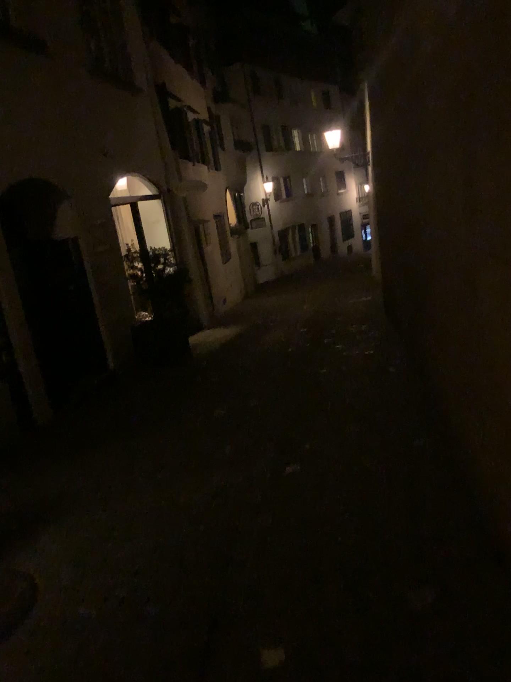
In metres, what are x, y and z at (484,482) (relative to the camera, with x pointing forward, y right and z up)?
(2.50, 1.02, -0.66)

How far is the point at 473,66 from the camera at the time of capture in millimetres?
1962

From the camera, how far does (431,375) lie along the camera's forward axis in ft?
14.1

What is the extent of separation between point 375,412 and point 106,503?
6.91ft

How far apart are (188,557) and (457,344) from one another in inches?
66.5

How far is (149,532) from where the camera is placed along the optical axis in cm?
307

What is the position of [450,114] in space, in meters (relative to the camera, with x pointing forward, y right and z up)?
(2.45, 0.85, 0.95)

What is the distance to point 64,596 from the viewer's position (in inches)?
103

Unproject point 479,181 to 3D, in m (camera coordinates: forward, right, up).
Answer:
(2.11, 0.84, 0.57)

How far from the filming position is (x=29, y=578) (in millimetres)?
2799

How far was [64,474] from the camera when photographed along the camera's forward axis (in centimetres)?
401

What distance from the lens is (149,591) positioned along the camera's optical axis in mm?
2557

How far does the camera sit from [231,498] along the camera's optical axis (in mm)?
3363

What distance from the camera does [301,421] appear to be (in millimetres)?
4527
